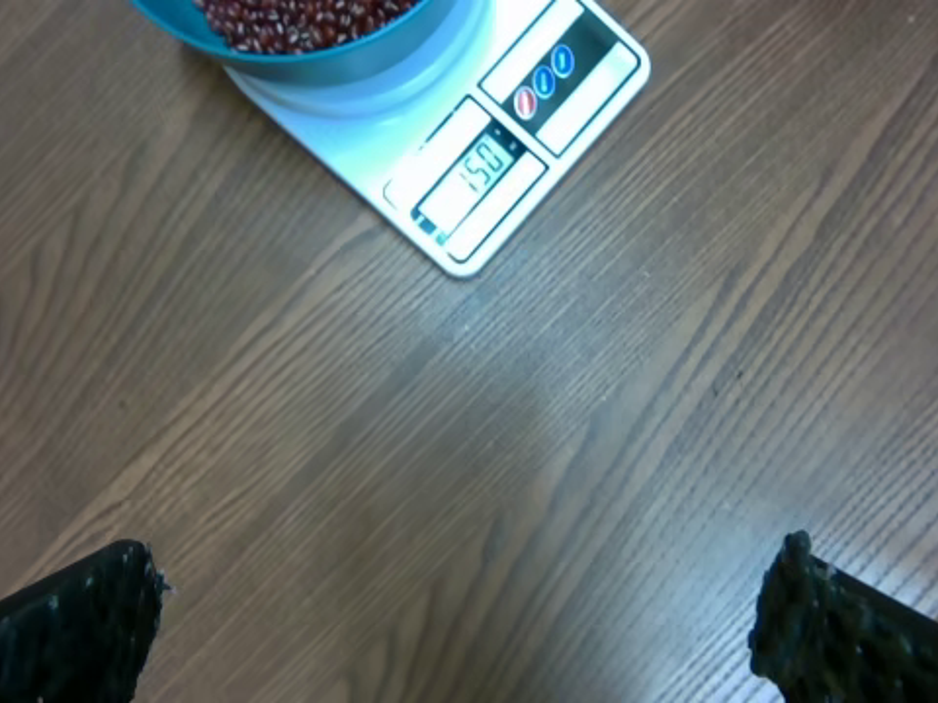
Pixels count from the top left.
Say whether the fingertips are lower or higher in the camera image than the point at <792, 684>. Higher.
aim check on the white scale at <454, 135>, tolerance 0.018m No
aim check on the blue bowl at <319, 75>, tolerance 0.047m No
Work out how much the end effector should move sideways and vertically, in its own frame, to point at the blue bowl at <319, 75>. 6.5cm to the left / 6.0cm up.
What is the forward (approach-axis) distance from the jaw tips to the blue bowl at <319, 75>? Approximately 23.2cm.
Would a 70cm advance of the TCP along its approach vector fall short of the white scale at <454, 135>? No
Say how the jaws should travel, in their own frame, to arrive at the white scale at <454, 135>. 0.7cm to the left / 3.0cm up / 26.5cm forward.
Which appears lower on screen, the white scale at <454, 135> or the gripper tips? The gripper tips.
